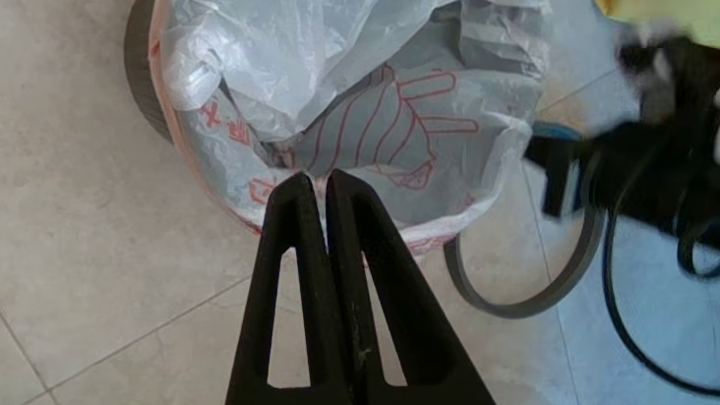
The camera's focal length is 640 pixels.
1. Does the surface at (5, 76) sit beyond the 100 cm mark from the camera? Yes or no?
No
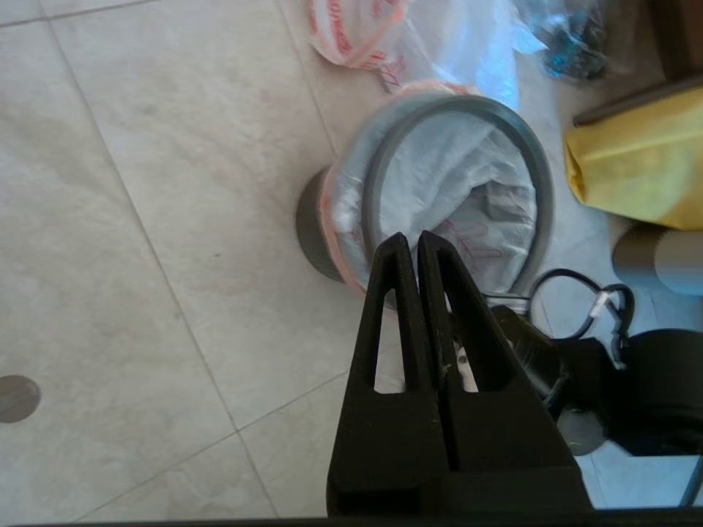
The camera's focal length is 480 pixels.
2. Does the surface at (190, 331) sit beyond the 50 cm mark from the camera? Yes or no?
Yes
